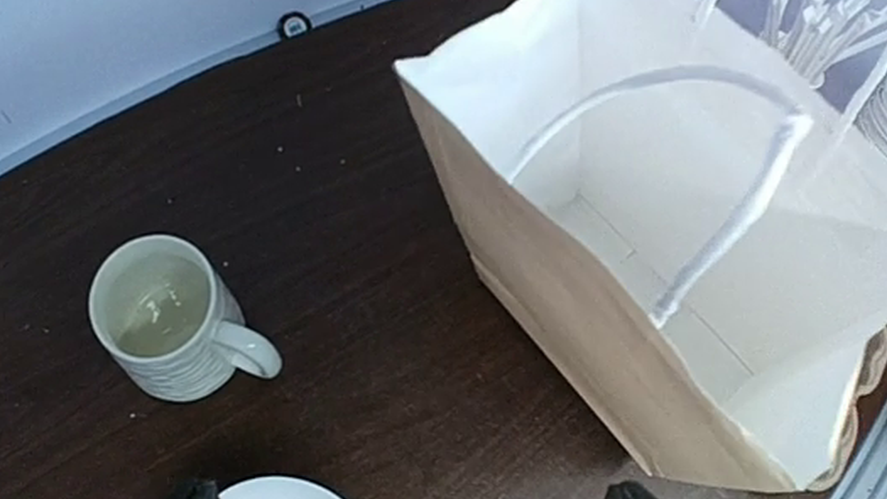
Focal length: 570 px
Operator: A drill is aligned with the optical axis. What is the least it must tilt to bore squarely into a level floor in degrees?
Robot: 29
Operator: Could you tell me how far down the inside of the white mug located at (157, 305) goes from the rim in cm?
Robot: 7.5
